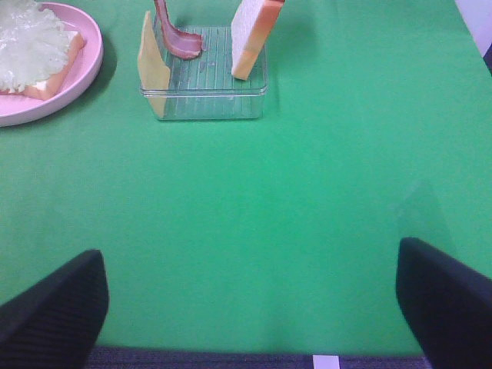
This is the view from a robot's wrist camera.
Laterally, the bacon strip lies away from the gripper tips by 0.075m to the left.
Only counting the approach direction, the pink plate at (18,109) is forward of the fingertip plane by 0.339m.
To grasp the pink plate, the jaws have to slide left.
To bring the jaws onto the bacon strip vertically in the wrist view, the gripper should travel 0.046m up.
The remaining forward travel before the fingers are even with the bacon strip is 0.428m.
